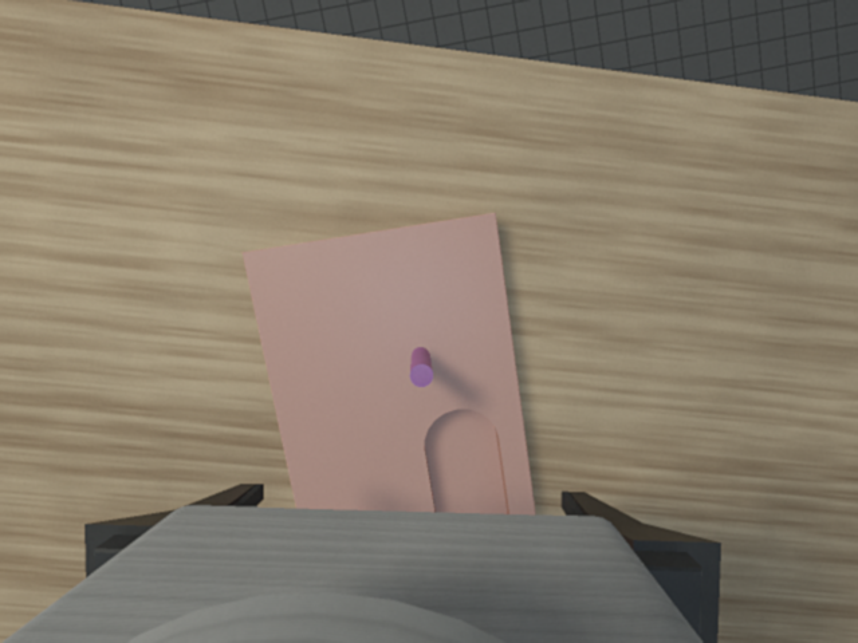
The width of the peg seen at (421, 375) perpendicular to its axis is 0.3 inches.
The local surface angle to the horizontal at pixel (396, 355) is 0°.
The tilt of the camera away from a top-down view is 7°.
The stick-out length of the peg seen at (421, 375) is 1.3 inches.
